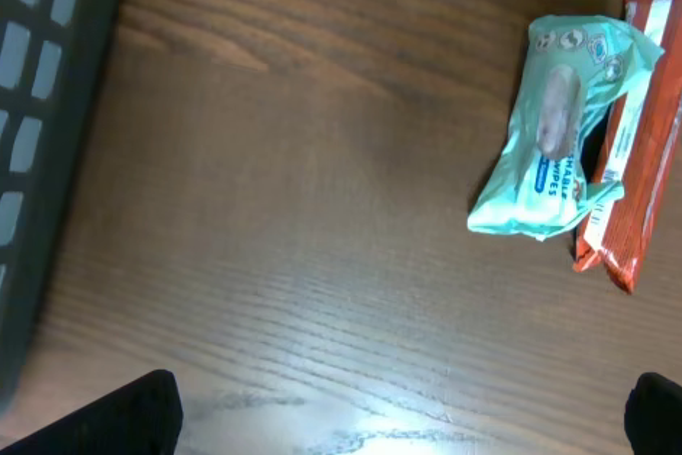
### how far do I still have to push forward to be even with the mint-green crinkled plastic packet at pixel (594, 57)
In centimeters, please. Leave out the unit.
16.5

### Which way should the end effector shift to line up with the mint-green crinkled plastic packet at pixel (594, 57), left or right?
right

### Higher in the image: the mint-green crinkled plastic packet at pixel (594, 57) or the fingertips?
the mint-green crinkled plastic packet at pixel (594, 57)

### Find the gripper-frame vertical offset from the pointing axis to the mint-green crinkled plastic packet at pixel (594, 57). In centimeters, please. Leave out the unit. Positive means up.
5.0

